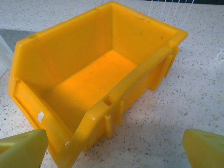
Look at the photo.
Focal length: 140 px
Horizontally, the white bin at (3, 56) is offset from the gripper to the left.
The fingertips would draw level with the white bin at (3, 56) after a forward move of 13.2 centimeters.
